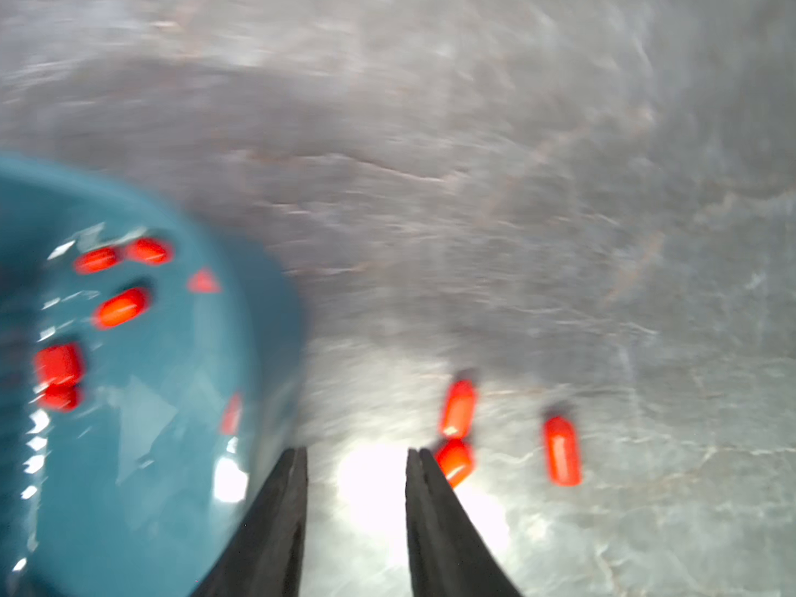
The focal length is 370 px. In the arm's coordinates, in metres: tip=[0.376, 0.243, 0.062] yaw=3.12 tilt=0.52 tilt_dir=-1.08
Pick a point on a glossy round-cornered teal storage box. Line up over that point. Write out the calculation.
Glossy round-cornered teal storage box: at (4, 497)
Where the gripper would land: (388, 403)
Gap right in the image ≈ -0.196 m
Gap up in the image ≈ -0.061 m
Image right, in the arm's axes = (cos(yaw), sin(yaw)) = (cos(3.12), sin(3.12)) = (-1.000, 0.022)
Image up, in the arm's axes = (-sin(yaw), cos(yaw)) = (-0.022, -1.000)
Move = gap right · image right + gap up · image up = -0.196 · (-1.000, 0.022) + (-0.061) · (-0.022, -1.000) = (0.197, 0.057) m
New position = tip + move = (0.376, 0.243) + (0.197, 0.057) = (0.573, 0.300) m
Length of the move = √(0.197² + 0.057²) = 0.205 m
Lined up already (within 0.02 m)? 0.205 ≥ 0.02, so no
